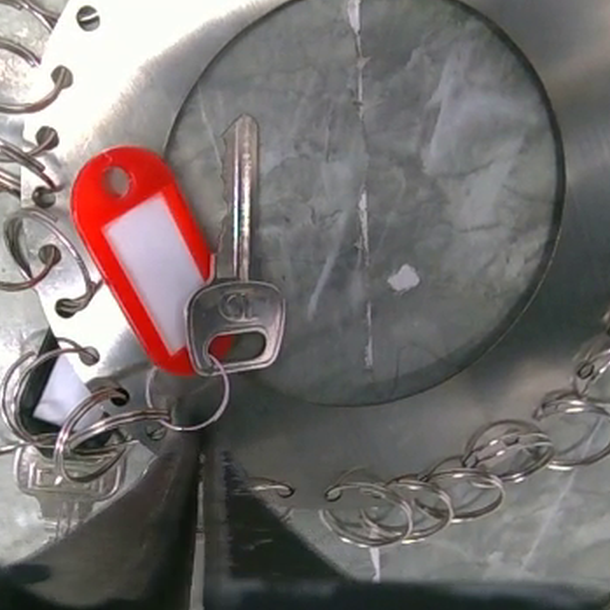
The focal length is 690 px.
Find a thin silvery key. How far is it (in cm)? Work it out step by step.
Pixel: (236, 305)
Edge pixels: (235, 121), (235, 371)
Size in the image = 371 - 121 = 250 px
Real size ≈ 5.2 cm
Depth = focal length · real size / size in the image = 690 · 5.2 / 250 = 14.4 cm
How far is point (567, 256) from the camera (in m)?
0.156
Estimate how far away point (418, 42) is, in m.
0.136
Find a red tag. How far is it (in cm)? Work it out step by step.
Pixel: (131, 214)
Edge pixels: (107, 285), (202, 236)
Size in the image = √((202 - 107)² + (285 - 236)²) = 107 px
Real size ≈ 2.2 cm
Depth = focal length · real size / size in the image = 690 · 2.2 / 107 = 14.2 cm
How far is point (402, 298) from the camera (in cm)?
15.6
